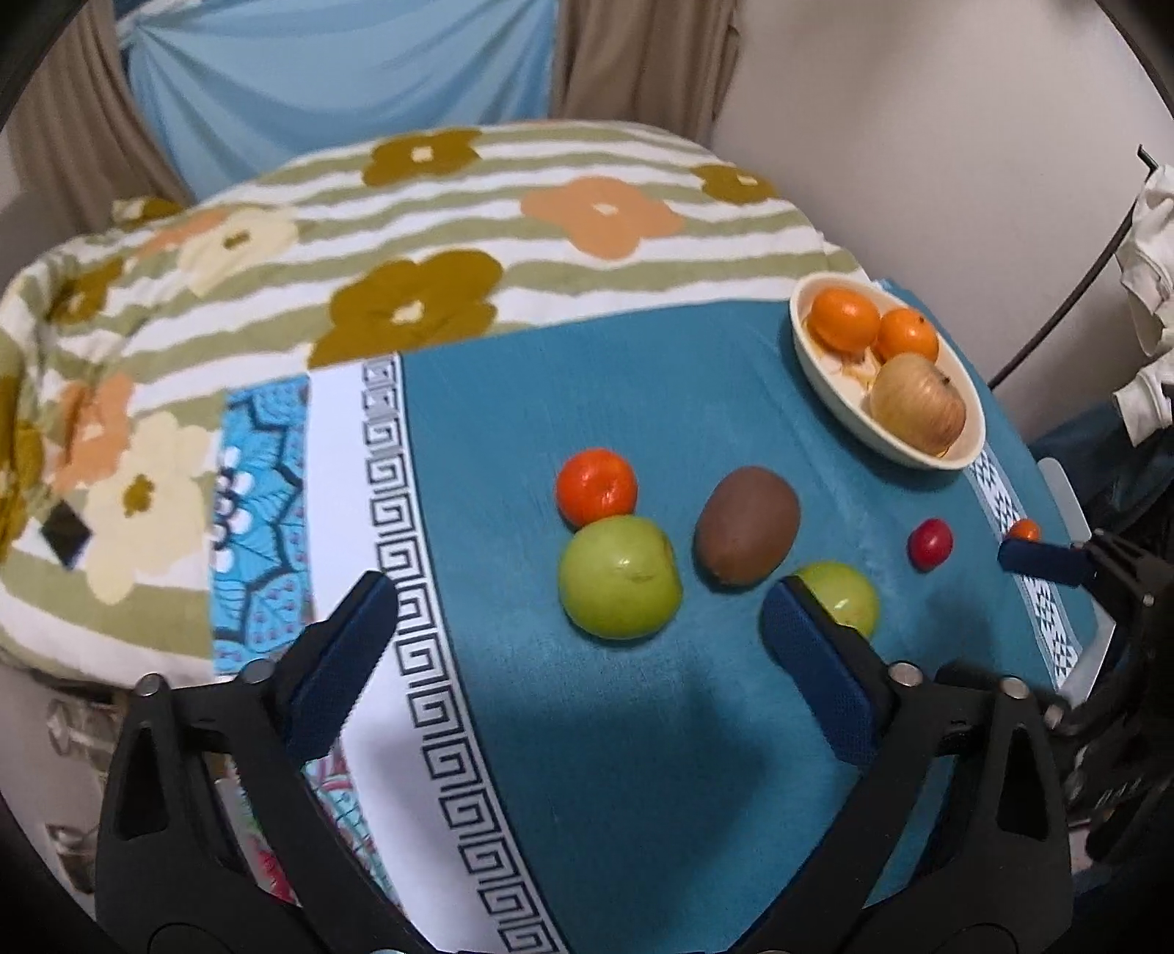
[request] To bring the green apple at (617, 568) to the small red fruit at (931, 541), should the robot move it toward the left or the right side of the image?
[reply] right
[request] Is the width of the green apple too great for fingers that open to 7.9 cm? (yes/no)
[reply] no
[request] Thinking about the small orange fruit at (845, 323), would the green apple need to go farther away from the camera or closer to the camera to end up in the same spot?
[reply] farther
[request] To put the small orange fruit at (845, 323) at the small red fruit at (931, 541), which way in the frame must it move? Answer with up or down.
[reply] down
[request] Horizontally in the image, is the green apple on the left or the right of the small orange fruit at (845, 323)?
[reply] left
